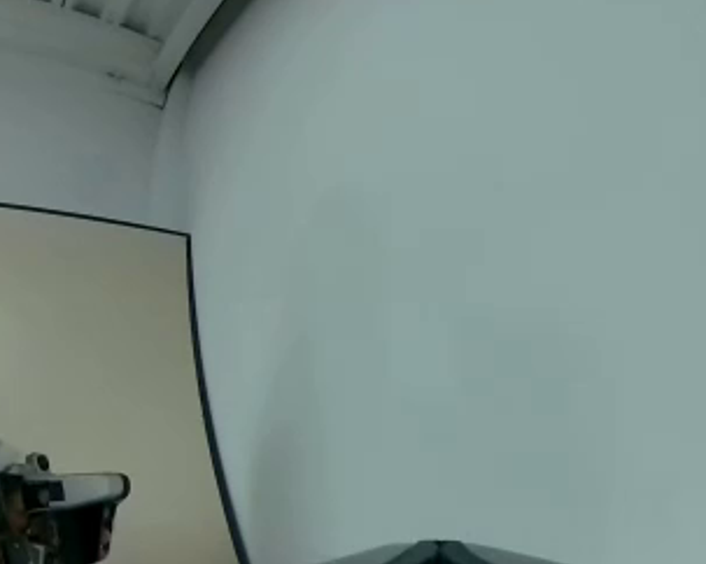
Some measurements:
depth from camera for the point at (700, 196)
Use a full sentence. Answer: The estimated depth of the point at (700, 196) from the camera is 0.226 m.
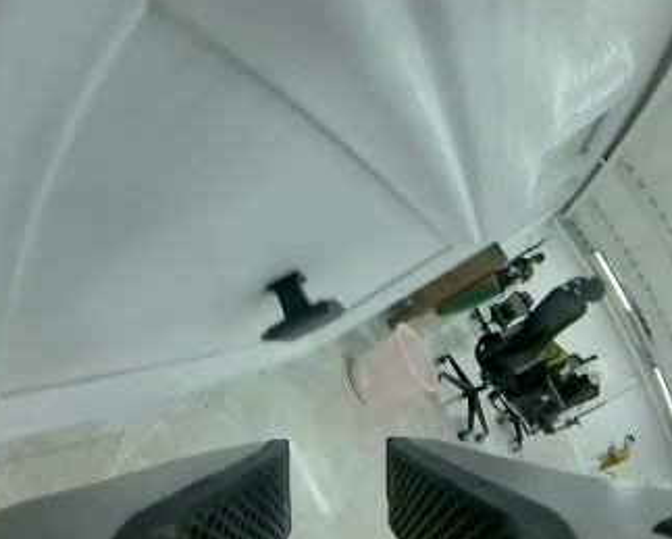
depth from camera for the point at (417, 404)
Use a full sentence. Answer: The estimated depth of the point at (417, 404) from the camera is 1.486 m.
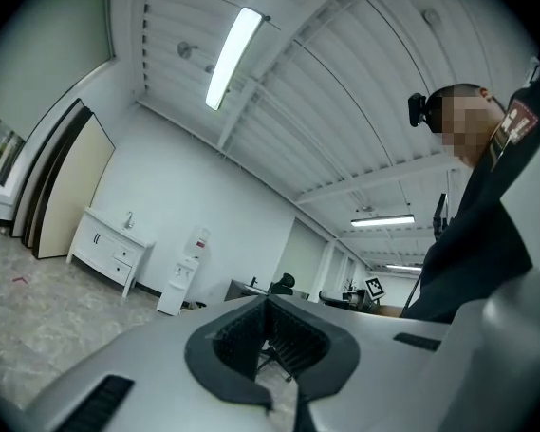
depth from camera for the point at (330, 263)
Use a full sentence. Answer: The estimated depth of the point at (330, 263) from the camera is 4.000 m.
